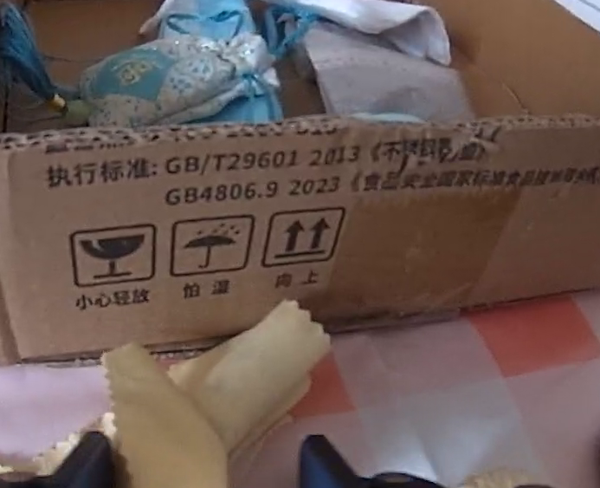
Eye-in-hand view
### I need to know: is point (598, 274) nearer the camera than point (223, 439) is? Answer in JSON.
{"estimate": false}

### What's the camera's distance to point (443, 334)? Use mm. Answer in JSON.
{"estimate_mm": 214}

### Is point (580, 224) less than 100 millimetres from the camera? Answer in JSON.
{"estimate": false}

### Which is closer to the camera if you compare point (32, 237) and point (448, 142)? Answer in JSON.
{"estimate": "point (32, 237)"}

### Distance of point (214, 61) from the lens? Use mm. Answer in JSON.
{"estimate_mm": 227}

